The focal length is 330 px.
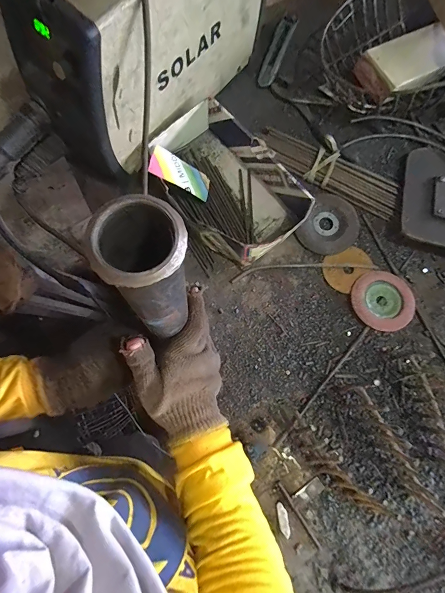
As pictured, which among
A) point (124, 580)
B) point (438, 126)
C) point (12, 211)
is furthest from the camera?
point (12, 211)

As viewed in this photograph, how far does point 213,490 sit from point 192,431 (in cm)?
5.6

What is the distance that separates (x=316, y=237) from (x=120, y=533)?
437mm

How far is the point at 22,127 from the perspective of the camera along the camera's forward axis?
0.415m

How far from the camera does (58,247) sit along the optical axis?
3.422 feet

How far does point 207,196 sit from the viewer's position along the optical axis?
0.500 meters

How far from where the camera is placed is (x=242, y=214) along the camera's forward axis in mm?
511

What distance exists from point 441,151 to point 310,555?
2.041 ft

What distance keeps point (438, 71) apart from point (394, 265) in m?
0.316

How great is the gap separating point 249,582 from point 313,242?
0.413m

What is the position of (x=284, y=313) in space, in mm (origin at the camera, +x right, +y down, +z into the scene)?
(91, 24, 483)

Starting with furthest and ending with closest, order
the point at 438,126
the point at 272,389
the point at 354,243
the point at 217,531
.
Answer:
1. the point at 438,126
2. the point at 354,243
3. the point at 272,389
4. the point at 217,531

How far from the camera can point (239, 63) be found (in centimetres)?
54.7

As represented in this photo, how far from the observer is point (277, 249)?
50.3 cm

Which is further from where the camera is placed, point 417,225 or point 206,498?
point 417,225

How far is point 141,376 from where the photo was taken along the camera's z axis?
0.338 m

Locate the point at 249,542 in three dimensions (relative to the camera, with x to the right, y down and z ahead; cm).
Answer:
(2.4, 22.0, 29.5)

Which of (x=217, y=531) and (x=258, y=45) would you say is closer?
(x=217, y=531)

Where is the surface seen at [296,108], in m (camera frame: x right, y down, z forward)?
(0.125, -0.318, 0.559)

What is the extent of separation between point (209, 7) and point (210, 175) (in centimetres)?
20.0

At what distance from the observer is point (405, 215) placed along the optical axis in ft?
1.642

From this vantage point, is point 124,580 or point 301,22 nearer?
point 124,580

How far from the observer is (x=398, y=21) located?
566 mm
